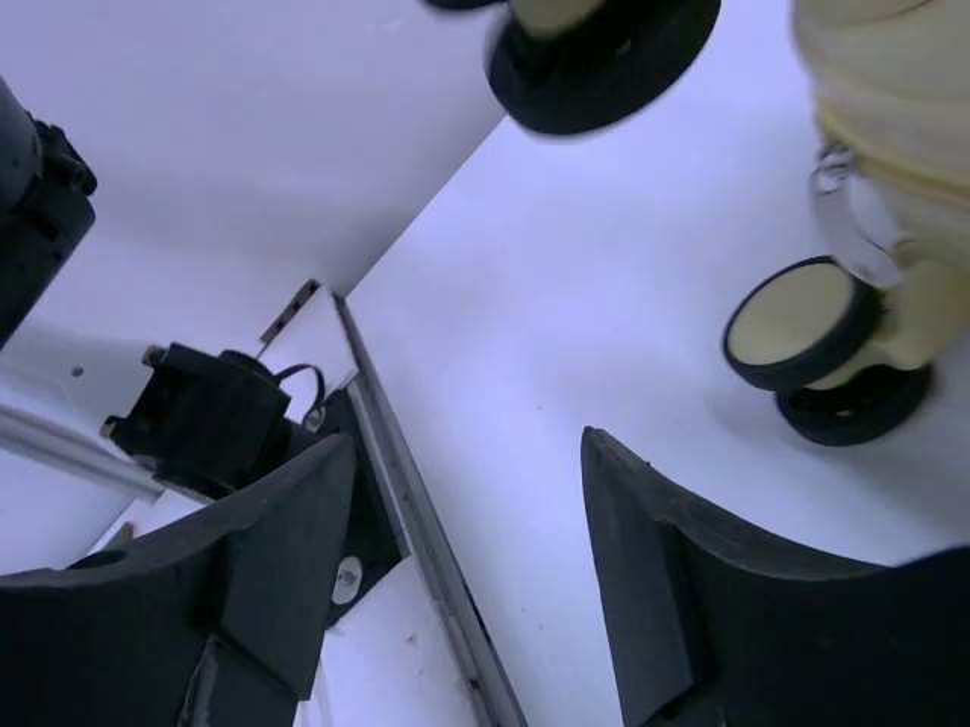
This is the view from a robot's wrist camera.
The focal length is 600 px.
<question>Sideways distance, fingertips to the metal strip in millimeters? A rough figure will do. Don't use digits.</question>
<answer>forty-four millimetres left</answer>
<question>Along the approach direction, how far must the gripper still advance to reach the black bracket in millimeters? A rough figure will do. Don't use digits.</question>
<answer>one hundred eleven millimetres</answer>
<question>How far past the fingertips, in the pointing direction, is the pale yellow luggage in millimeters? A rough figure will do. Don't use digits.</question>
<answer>seventy-three millimetres</answer>
